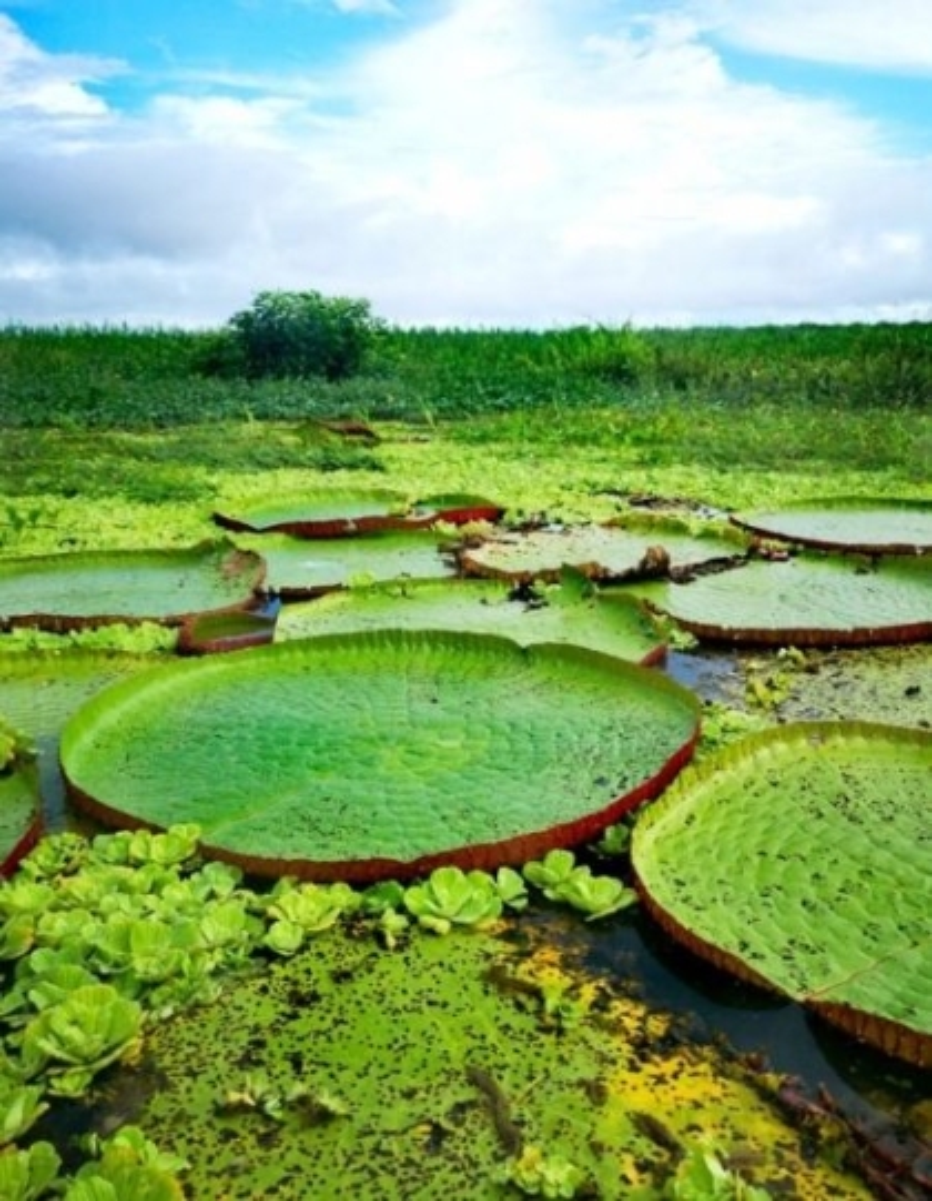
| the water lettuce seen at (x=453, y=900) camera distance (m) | 3.8 |
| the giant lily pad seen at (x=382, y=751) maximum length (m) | 1.5 |
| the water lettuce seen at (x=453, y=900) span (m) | 0.2 |
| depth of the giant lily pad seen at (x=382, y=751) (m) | 4.4 |
